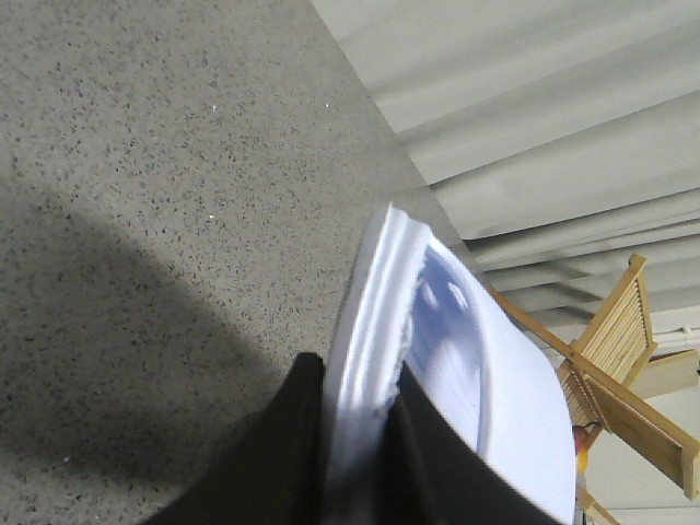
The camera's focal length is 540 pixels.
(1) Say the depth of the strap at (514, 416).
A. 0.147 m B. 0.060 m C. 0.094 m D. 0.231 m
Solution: A
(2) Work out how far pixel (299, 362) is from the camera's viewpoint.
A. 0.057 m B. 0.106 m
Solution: B
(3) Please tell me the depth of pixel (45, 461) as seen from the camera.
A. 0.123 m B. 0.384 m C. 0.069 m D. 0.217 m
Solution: D
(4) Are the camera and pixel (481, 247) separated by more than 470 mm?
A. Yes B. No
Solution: A
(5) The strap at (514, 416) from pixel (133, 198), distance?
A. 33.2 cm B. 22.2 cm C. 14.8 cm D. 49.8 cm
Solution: B
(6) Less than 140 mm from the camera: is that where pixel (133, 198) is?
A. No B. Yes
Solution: A
